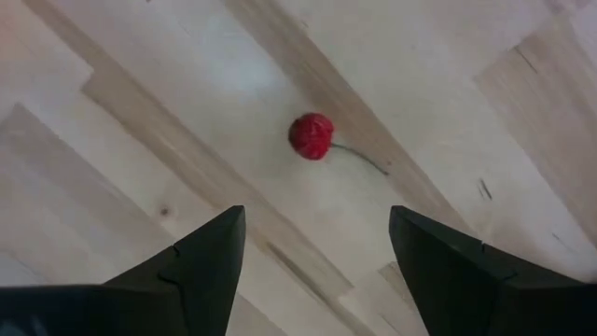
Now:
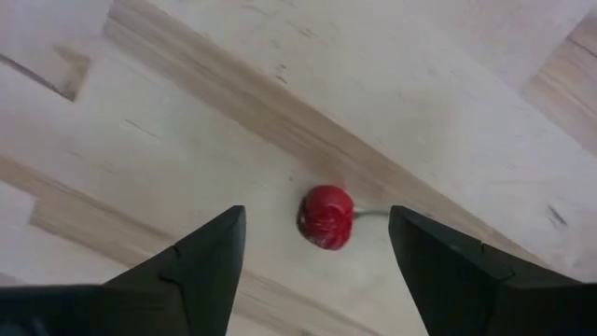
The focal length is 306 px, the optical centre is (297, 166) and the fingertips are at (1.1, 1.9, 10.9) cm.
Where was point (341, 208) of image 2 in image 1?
[324, 127]
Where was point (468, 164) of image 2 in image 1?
[426, 129]
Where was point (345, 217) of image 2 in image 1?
[326, 133]
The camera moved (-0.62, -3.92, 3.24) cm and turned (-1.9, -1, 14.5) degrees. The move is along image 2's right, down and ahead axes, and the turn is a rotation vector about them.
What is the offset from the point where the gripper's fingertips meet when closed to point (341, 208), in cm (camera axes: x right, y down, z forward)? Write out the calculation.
In image 1: (324, 127)
Lens distortion: small
Corrected for the turn = (324, 127) rotated by (1.9, 1, -14.5) degrees = (318, 110)
Disparity in y = 110 - 208 = -98 px
Pixels from centre = 110 - 166 = -56 px
Depth = (focal length * move down - pixels from centre * move ahead) / disparity = (306 * (-3.92) - (-56) * 3.24) / (-98) = (-1199.52 - (-181.44)) / (-98) = -1018.08 / (-98) = 10.4 cm
Right of the camera = (x - centre x) * depth / focal length = (341 - 297) * 10.4 / 306 = 1.5 cm
Down from the camera = (y - centre y) * depth / focal length = (208 - 166) * 10.4 / 306 = 1.4 cm
From the fingertips = (right, down, depth) - fingertips = (1.5, 1.4, 10.4) - (1.1, 1.9, 10.9) = (0.4, -0.5, -0.5) cm
If I closed now, would that point be between the fingertips? yes
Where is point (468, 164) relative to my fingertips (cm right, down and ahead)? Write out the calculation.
In image 1: (426, 129)
Lens distortion: small
Corrected for the turn = (426, 129) rotated by (1.9, 1, -14.5) degrees = (418, 86)
Disparity in y = 86 - 164 = -78 px
Pixels from centre = 86 - 166 = -80 px
Depth = (focal length * move down - pixels from centre * move ahead) / disparity = (306 * (-3.92) - (-80) * 3.24) / (-78) = (-1199.52 - (-259.2)) / (-78) = -940.32 / (-78) = 12.1 cm
Right of the camera = (x - centre x) * depth / focal length = (468 - 297) * 12.1 / 306 = 6.8 cm
Down from the camera = (y - centre y) * depth / focal length = (164 - 166) * 12.1 / 306 = -0.1 cm
From the fingertips = (right, down, depth) - fingertips = (6.8, -0.1, 12.1) - (1.1, 1.9, 10.9) = (5.7, -2.0, 1.2) cm
If I closed now, would that point be between the fingertips? no
